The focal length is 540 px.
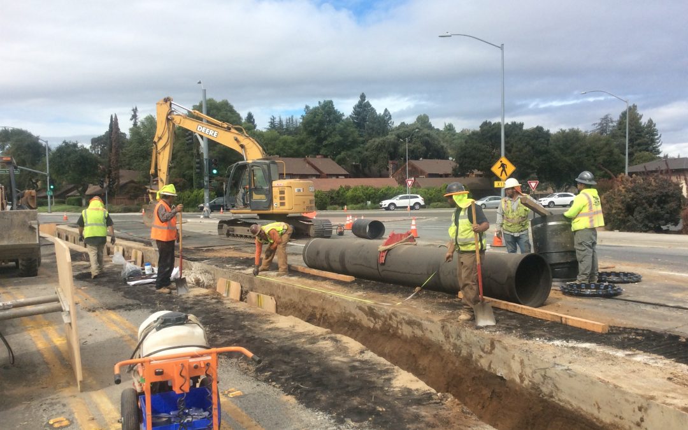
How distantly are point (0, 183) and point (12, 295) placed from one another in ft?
21.3

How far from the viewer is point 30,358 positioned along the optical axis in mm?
6383

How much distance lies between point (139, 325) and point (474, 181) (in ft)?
196

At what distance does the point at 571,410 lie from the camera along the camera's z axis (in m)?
4.34

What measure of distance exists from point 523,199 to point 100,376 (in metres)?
6.61

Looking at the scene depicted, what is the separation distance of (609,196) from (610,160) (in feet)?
177

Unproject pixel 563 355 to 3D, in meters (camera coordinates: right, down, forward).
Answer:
(1.99, 1.28, 4.90)

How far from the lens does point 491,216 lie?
35531 millimetres

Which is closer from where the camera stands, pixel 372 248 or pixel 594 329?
pixel 594 329

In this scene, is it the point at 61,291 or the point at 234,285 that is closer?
the point at 61,291

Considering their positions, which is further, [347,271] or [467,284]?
[347,271]

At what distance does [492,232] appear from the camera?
70.3 feet

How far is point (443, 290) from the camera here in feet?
25.2

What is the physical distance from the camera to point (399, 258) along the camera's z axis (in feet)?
27.4

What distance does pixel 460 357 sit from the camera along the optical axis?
5.72 meters

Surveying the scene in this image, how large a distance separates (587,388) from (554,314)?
1965 millimetres

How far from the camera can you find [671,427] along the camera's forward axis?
3629 millimetres

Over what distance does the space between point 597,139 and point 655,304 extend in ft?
237

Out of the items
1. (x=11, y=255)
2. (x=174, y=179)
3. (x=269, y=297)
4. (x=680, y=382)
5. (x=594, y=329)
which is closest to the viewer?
(x=680, y=382)

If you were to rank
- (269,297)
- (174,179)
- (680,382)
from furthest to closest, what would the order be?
(174,179), (269,297), (680,382)

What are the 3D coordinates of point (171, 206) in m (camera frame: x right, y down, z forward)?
(-3.18, -0.16, 9.92)

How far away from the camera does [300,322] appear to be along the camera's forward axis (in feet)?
26.0

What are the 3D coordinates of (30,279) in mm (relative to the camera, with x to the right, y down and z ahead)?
(-6879, 1425, 11836)
